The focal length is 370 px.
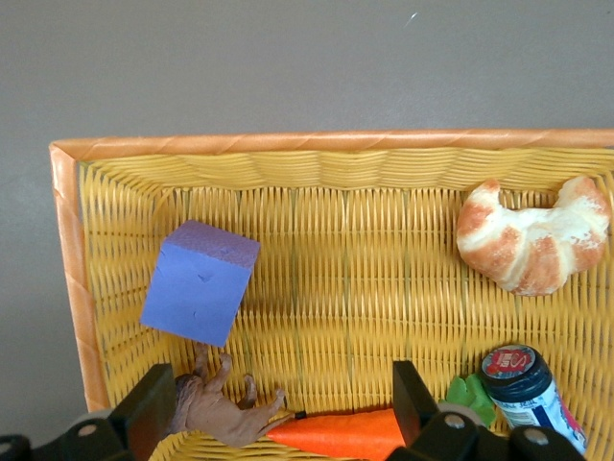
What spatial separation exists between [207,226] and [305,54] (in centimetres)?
15.4

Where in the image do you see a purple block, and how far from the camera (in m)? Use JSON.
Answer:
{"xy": [200, 281], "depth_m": 0.239}

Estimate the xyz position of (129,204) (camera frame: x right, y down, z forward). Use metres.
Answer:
(-0.132, -0.021, 0.272)

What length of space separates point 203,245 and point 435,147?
0.529 feet

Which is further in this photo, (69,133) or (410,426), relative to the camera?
(69,133)

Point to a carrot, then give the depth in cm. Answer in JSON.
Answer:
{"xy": [336, 434], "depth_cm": 30.2}

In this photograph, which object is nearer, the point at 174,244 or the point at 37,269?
the point at 174,244

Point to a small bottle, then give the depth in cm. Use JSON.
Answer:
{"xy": [524, 380], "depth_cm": 27.0}

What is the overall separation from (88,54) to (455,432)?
35.0cm

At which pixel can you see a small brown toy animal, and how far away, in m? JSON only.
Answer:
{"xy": [216, 411], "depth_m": 0.276}

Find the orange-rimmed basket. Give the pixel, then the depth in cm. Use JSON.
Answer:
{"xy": [287, 144], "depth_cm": 22.3}

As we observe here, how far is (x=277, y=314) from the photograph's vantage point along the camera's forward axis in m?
0.310

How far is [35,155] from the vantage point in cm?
30.6

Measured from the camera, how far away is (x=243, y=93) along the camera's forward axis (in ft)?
0.965

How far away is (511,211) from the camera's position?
0.263 meters

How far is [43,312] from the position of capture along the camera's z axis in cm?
32.3

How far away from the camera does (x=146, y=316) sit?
24.6 cm

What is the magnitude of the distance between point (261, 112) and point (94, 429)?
246mm

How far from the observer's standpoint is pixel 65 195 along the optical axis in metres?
0.230

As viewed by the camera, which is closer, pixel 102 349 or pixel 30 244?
pixel 102 349

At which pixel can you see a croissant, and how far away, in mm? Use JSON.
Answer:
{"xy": [533, 235], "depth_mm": 252}

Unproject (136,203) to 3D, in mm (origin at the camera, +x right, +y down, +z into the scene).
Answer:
(-129, -22, 276)

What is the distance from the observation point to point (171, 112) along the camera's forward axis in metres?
0.298
